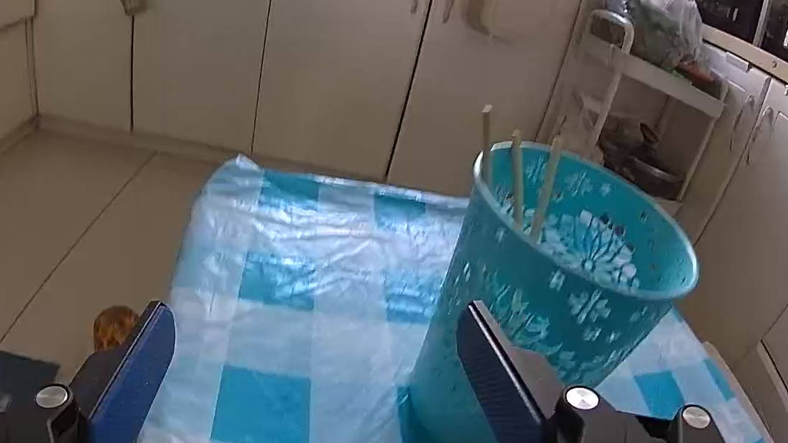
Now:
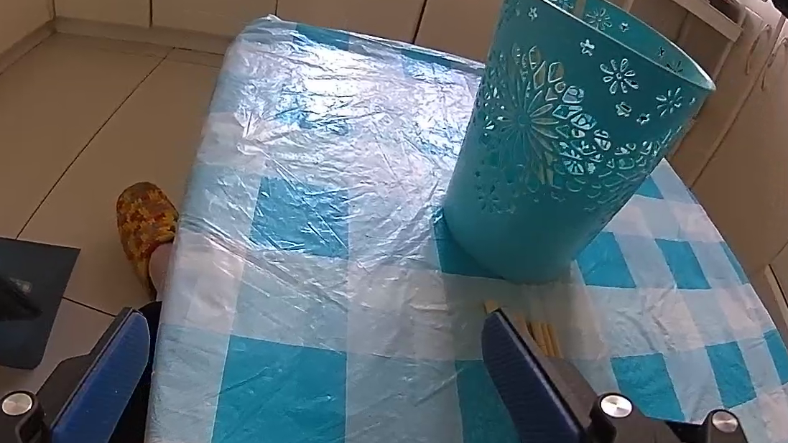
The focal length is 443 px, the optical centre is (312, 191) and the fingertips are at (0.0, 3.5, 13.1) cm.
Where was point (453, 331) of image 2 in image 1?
out of view
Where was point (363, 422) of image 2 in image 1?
out of view
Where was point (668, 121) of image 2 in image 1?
[640, 330]
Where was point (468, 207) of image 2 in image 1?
[434, 390]
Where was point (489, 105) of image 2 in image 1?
[453, 311]
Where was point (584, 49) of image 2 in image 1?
[550, 284]
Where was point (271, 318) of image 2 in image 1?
out of view
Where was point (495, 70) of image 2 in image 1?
[460, 278]
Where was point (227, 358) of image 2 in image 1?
out of view
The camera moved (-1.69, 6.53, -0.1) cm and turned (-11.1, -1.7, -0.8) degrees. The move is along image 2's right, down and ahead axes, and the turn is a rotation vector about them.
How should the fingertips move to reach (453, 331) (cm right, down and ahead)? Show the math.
Same point in image 1: out of view, so can't triangulate
Depth ≈ 21.6 cm
Right of the camera ≈ 7.4 cm
Down from the camera ≈ 7.4 cm
From the fingertips = (right, down, depth) − fingertips = (7.4, 7.4, 21.6) − (0.0, 3.5, 13.1) = (7.4, 3.9, 8.5) cm
Between the fingers? no
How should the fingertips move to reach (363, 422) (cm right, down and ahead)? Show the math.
Same point in image 1: out of view, so can't triangulate
Depth ≈ 17.4 cm
Right of the camera ≈ 2.2 cm
Down from the camera ≈ 10.1 cm
From the fingertips = (right, down, depth) − fingertips = (2.2, 10.1, 17.4) − (0.0, 3.5, 13.1) = (2.2, 6.6, 4.3) cm
Between the fingers? no
